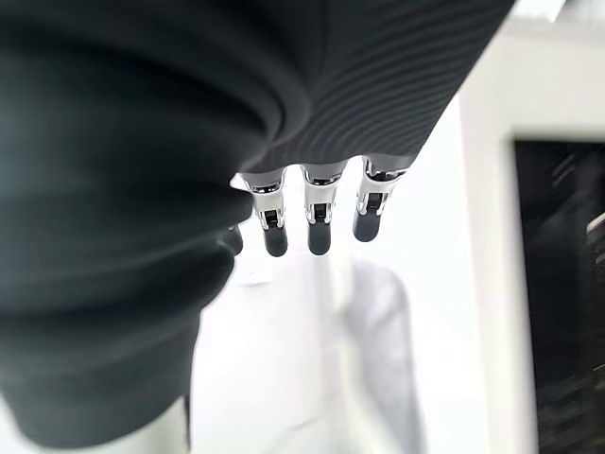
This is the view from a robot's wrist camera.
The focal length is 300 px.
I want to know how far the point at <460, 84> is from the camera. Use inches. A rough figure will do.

3 inches

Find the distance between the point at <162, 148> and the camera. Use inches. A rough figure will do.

2 inches

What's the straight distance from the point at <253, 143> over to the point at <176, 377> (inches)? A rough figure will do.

2 inches

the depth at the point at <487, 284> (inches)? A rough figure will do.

9 inches

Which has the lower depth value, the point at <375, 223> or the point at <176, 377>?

the point at <176, 377>

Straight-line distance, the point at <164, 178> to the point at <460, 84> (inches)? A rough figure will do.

3 inches

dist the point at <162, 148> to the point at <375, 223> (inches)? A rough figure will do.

5 inches

